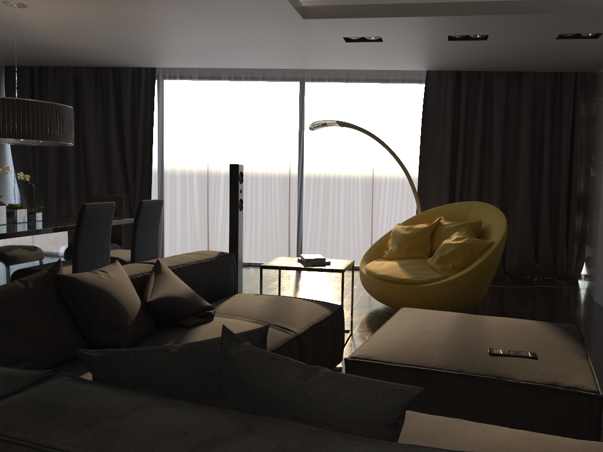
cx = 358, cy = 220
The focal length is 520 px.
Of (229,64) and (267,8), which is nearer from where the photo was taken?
(267,8)

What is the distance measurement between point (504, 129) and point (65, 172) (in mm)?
5655

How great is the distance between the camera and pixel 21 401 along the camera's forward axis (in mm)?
1056

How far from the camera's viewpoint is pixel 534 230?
21.3 feet

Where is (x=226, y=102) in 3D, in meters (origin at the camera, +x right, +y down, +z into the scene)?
(-1.73, -1.56, 6.80)

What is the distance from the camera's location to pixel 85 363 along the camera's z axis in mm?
1278

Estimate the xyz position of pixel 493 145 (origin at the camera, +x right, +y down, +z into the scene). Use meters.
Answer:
(1.63, -0.92, 6.27)

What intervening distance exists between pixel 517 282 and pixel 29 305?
5387 mm

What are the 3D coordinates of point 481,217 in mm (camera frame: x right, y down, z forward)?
(1149, -32, 4818)

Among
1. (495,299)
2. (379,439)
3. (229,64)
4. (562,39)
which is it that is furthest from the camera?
(229,64)

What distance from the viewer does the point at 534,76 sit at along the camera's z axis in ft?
20.3

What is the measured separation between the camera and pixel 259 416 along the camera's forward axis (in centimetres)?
109

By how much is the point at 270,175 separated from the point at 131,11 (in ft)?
9.64

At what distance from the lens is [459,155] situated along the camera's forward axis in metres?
6.31

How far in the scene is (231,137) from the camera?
683 centimetres

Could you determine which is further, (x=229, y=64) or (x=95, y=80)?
(x=95, y=80)

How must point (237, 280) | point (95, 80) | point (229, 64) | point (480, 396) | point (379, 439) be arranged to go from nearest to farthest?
point (379, 439), point (480, 396), point (237, 280), point (229, 64), point (95, 80)

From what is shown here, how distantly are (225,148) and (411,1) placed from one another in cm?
350

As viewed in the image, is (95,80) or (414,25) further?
(95,80)

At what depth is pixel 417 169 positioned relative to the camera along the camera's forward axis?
6756mm

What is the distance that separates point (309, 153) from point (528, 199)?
283 centimetres

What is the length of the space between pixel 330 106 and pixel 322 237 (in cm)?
172

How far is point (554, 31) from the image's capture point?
4.47 metres
